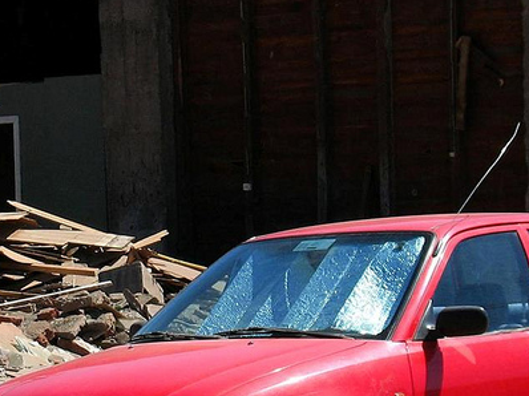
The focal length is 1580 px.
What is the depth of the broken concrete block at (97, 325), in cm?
1343.0
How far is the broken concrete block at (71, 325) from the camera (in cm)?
1336.7
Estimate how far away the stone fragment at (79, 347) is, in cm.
1309.4
